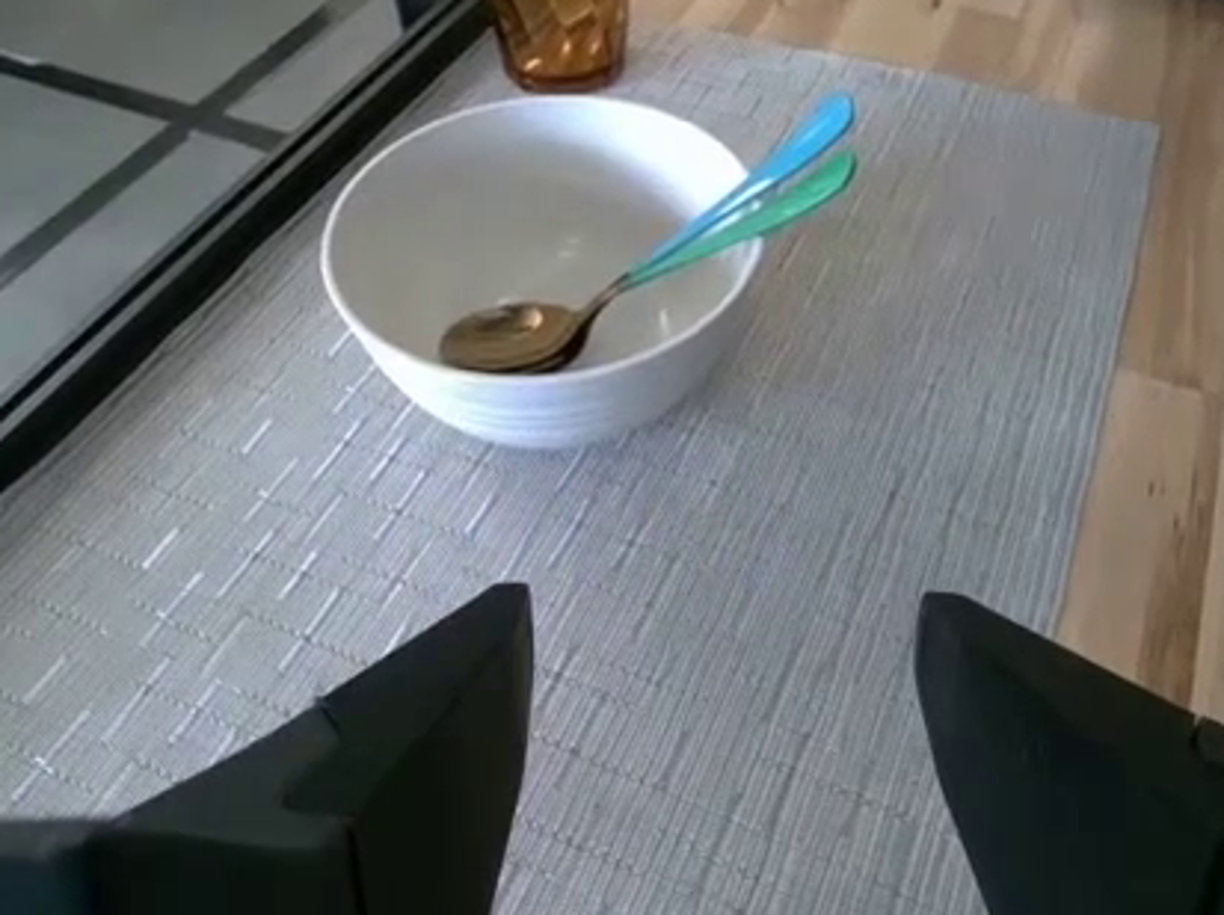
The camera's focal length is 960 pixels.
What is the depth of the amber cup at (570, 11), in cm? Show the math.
True size ~ 7.3 cm
Edges: (496, 11), (626, 11)
Size in pixels = 626 - 496 = 130 px
Distance = focal length * true size / size in pixels = 960 * 7.3 / 130 = 53.9 cm
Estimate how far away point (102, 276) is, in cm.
205.8
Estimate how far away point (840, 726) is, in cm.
31.0
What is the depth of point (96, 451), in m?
0.39
